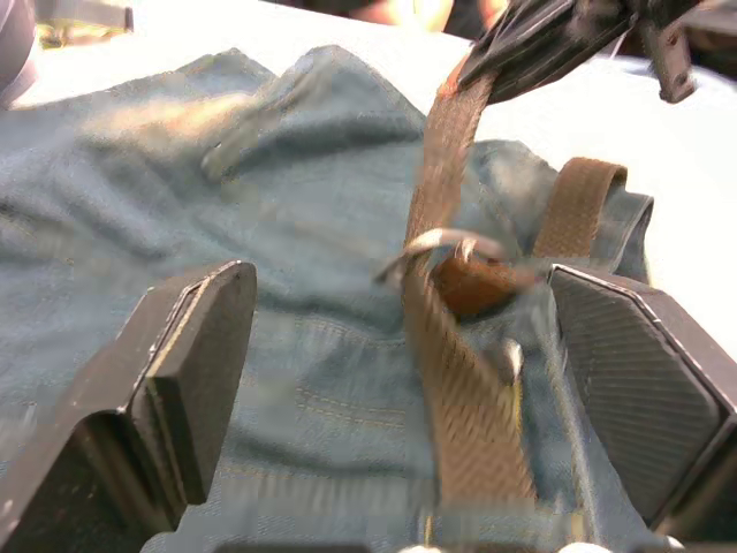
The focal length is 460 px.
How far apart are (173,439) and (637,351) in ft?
0.236

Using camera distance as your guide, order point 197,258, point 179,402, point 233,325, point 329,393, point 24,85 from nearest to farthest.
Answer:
point 179,402 < point 233,325 < point 329,393 < point 197,258 < point 24,85

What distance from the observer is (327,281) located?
234mm

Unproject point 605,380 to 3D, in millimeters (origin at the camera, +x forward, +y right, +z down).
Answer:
(80, 42, 19)

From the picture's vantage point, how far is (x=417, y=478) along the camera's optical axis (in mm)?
164

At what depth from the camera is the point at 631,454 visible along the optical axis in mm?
73

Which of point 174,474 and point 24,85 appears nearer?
point 174,474

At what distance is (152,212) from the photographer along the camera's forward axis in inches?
10.21

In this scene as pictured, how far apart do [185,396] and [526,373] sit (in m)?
0.155

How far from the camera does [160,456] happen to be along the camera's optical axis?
0.063 meters

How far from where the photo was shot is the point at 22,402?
180 mm

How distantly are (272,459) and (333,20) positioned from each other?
58.4 cm

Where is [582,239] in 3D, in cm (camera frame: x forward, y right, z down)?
(23.9, 11.4, -1.9)

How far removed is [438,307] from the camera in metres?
0.193

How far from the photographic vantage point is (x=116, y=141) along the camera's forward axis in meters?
0.279

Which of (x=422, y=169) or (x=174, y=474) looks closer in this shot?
(x=174, y=474)

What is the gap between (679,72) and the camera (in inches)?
7.44

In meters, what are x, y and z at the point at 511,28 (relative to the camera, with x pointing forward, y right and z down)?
(0.187, 0.060, -0.102)

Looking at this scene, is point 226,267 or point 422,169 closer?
point 226,267

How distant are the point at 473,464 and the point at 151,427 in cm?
13.2

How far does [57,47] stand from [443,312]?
491 millimetres

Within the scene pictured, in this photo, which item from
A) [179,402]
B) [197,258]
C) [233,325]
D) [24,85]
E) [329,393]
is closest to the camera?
[179,402]

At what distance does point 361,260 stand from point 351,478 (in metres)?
0.117
